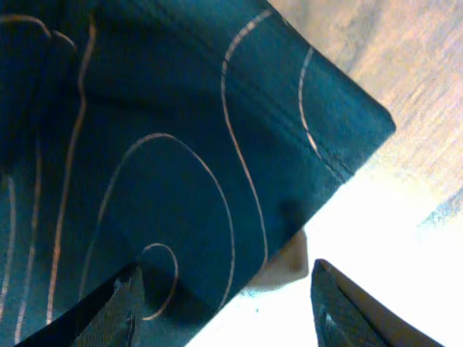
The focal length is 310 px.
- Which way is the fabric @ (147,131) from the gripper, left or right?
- left
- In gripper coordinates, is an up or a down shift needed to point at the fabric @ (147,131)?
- up
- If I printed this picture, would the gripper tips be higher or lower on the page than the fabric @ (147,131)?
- lower
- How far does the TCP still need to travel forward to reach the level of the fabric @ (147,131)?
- 1.3 centimeters
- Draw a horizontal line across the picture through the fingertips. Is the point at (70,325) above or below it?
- below
